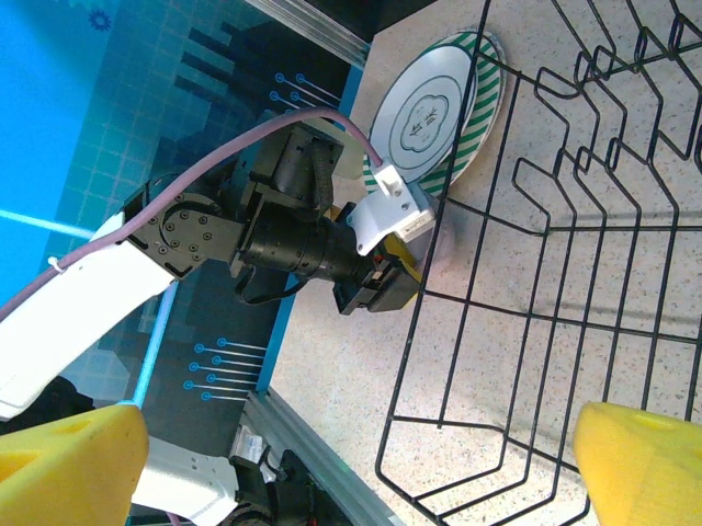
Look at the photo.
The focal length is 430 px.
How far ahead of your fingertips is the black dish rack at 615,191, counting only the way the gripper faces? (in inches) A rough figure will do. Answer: About 12 inches.
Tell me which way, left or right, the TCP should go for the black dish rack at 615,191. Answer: That's right.
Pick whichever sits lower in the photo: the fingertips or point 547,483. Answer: In the photo, point 547,483 appears lower than the fingertips.
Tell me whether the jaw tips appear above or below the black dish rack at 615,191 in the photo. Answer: In the photo, the jaw tips are below the black dish rack at 615,191.
